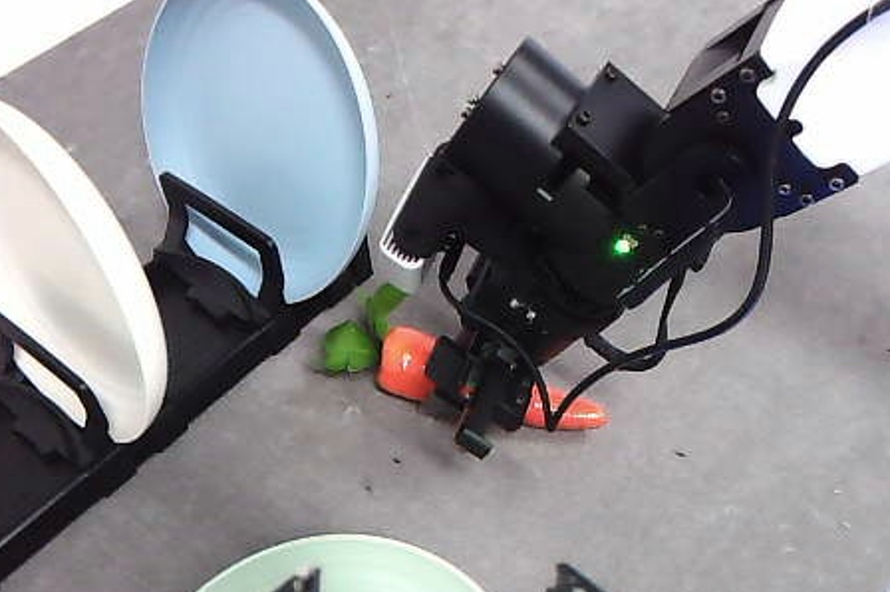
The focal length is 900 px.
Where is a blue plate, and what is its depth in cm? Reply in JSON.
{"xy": [265, 126], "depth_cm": 55.8}
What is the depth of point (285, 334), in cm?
58.9
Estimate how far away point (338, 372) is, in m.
0.580
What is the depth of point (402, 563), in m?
0.479
